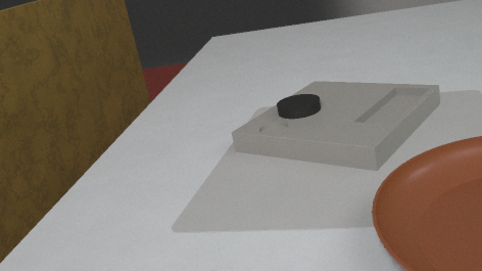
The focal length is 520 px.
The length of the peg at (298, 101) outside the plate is 0.5 inches.
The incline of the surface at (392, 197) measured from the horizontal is 43°.
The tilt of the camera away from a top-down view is 69°.
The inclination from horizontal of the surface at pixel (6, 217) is 90°.
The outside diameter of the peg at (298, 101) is 2.0 inches.
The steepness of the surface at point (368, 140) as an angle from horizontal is 0°.
